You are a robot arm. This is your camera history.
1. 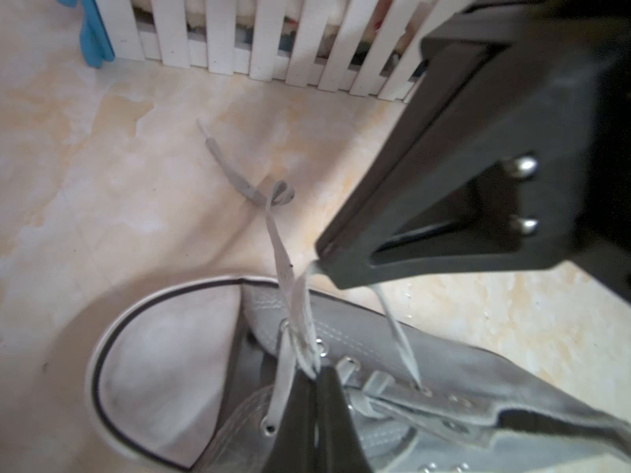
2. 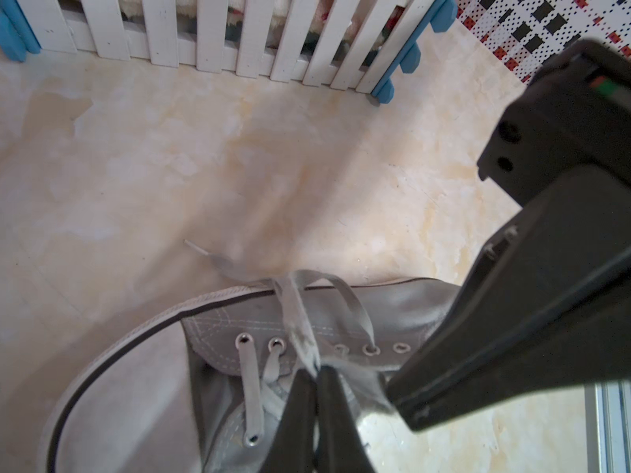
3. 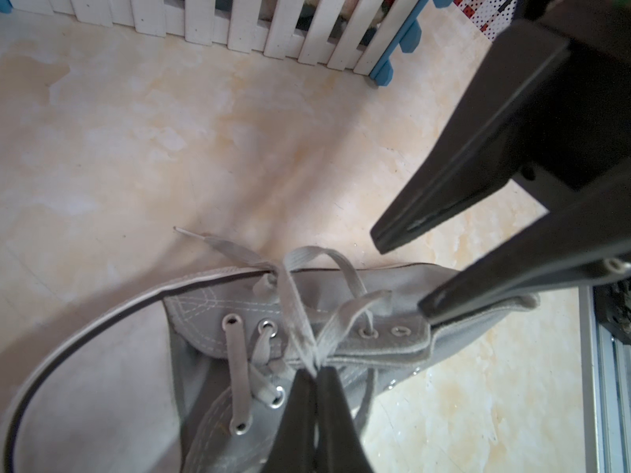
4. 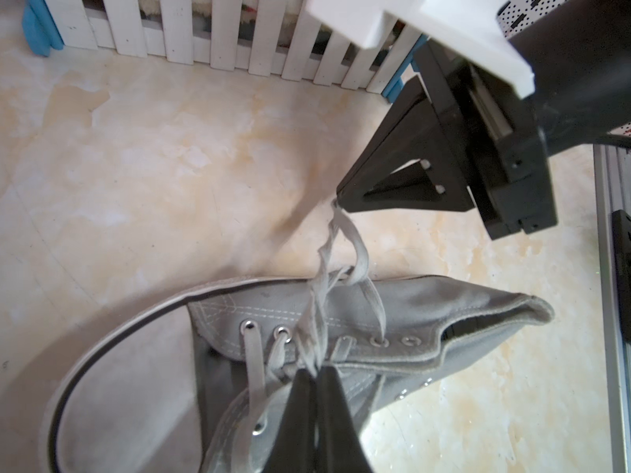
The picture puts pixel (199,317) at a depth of 125 mm.
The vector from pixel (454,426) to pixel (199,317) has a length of 194 mm.
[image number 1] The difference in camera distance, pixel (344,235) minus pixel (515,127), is 28 mm.
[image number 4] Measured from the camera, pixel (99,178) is 161 mm away.
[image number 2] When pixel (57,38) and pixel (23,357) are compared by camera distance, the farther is pixel (57,38).
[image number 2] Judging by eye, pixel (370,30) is 221 mm from the camera.
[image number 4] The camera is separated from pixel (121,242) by 154 mm.
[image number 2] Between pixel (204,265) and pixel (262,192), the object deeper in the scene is pixel (262,192).
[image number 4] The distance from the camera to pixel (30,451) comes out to 116 mm.
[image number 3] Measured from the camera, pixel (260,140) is 201 mm away.
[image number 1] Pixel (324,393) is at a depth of 79 mm.
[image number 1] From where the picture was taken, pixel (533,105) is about 60 mm away.
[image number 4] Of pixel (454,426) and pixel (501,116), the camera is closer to pixel (501,116).
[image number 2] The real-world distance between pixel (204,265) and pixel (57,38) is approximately 167 mm.
